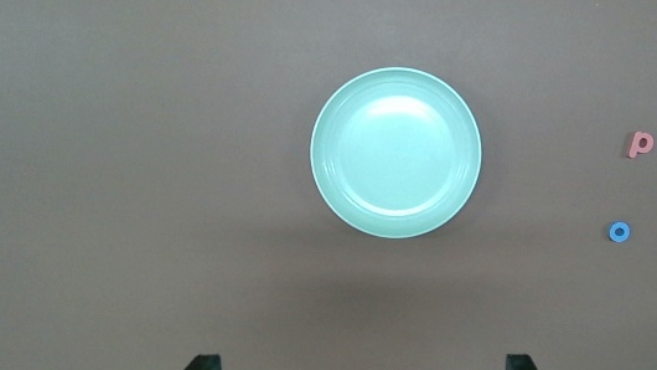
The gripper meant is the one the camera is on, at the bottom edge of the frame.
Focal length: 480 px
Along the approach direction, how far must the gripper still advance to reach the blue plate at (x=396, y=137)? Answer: 41.7 cm
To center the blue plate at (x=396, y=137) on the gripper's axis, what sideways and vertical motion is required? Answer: right 1.0 cm / up 8.0 cm
